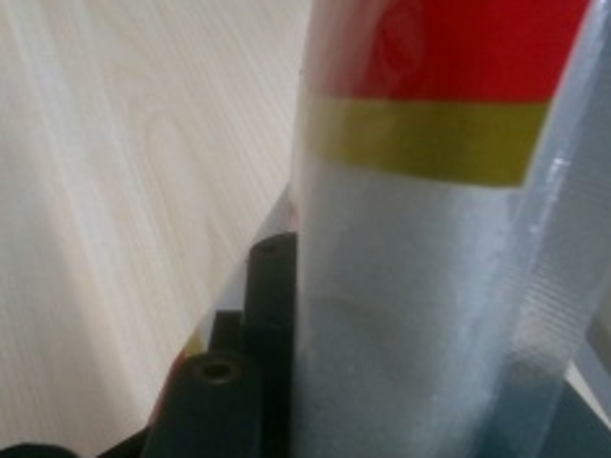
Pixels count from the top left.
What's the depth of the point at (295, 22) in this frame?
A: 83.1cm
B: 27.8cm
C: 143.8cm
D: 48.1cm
D
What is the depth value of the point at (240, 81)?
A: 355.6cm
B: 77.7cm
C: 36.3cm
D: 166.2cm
C
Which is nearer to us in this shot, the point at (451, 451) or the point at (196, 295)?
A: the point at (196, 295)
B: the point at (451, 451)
B
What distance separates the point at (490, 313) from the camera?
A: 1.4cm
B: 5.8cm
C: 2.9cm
B
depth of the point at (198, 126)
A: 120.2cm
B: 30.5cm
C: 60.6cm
B
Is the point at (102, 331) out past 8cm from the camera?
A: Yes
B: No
A
